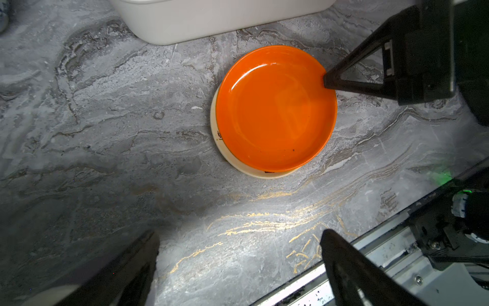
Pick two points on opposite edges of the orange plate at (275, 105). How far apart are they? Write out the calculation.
True size ~ 15.7 cm
Edge pixels: (250, 52), (301, 165)
Apparent size = sqrt((301 - 250)**2 + (165 - 52)**2) = 124 px
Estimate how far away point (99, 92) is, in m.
0.227
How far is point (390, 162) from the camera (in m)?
0.268
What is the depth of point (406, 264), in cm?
23.8
